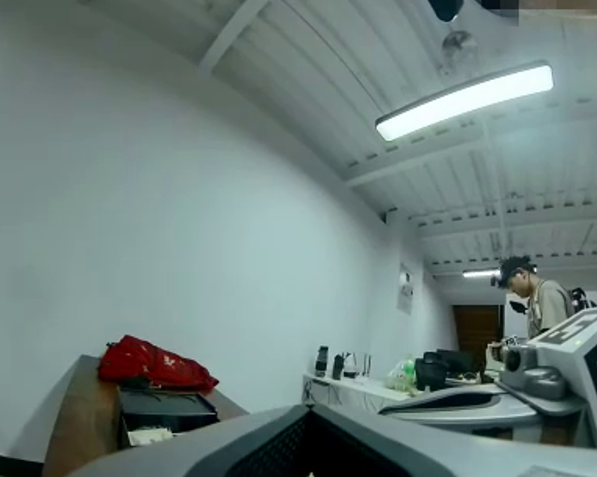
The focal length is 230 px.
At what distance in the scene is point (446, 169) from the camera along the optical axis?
225.4 cm

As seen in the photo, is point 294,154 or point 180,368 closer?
point 180,368

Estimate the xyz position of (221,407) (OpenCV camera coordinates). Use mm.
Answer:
(-283, 585, 672)

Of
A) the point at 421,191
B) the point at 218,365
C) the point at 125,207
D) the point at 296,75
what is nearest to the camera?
the point at 125,207

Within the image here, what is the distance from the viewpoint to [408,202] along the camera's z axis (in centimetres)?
290.4

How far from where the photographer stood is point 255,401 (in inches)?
51.62

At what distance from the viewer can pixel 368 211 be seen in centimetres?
279.9

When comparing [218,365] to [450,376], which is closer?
[218,365]

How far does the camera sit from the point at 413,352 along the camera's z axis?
271.5 centimetres

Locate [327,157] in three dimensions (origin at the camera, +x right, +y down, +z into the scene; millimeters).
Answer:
(288, -833, 2423)

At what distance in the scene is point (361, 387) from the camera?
1.426m

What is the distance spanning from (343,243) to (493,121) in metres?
1.711

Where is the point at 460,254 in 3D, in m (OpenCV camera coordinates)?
(2.865, 0.162, 3.736)

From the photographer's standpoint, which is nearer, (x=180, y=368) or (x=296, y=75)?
(x=180, y=368)

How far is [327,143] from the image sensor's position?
2.346 meters

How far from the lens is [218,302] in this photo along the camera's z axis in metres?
1.317

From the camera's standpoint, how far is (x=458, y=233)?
2.925 m

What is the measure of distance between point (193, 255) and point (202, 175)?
0.500 meters

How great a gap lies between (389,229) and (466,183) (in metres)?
1.067

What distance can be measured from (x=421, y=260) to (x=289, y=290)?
96.07 inches

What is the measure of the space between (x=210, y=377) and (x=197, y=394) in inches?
18.03

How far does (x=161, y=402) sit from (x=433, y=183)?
9.705 feet

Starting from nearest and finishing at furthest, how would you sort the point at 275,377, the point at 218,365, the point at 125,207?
the point at 125,207
the point at 218,365
the point at 275,377
